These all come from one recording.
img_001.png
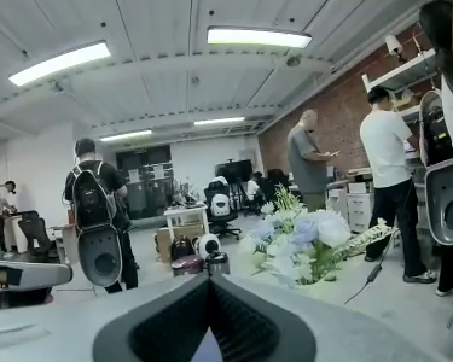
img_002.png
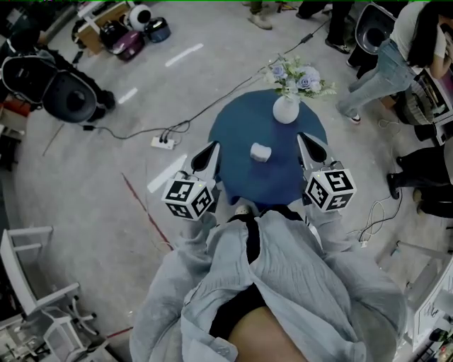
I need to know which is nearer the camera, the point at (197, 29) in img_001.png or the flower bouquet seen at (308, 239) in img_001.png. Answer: the flower bouquet seen at (308, 239) in img_001.png
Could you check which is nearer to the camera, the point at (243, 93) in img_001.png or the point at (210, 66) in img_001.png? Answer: the point at (210, 66) in img_001.png
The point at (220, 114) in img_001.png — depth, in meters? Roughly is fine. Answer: 4.4 m
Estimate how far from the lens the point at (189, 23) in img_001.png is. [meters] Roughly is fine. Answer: 1.7 m
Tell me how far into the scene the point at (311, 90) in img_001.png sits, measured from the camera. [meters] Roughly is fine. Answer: 3.3 m
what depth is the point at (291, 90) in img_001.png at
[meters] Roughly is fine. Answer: 3.9 m
